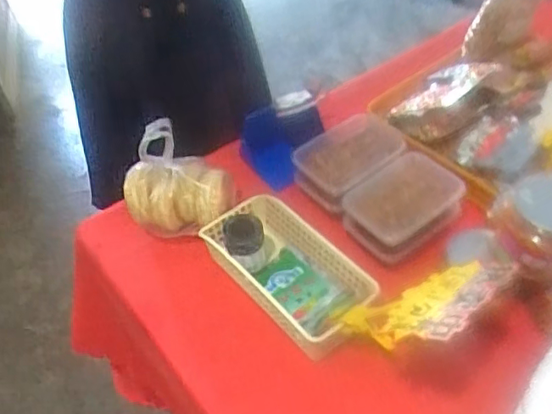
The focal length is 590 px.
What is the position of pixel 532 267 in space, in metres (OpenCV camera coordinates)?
(0.317, 0.075, 0.720)

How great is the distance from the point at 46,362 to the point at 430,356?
1.219 meters

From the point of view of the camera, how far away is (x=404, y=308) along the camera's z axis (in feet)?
2.006

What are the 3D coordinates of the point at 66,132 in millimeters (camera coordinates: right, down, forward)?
(-864, -307, 2477)

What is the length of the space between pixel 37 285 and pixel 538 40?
1.570m

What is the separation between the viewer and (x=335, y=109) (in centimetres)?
106.9

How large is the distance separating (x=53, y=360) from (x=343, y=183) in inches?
43.65

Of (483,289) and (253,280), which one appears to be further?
(253,280)

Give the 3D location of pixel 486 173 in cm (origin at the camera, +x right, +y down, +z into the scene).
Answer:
(33.4, -5.3, 92.5)

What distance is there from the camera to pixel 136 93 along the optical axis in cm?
111.1

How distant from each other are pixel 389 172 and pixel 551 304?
11.90 inches

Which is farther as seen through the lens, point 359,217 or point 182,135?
point 182,135

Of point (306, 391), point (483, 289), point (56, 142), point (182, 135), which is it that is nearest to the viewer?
point (483, 289)

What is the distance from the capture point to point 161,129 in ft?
2.724

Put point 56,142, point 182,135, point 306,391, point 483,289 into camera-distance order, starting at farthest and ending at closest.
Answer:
point 56,142 > point 182,135 > point 306,391 > point 483,289

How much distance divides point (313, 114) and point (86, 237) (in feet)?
1.429

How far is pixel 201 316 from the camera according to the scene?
880 millimetres

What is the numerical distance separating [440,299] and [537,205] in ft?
0.681

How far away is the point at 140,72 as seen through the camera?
103.0 cm

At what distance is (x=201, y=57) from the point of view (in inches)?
33.39

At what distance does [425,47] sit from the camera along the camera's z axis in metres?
1.154

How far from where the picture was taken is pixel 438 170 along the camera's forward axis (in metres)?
0.909

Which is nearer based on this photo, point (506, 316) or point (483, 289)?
point (483, 289)
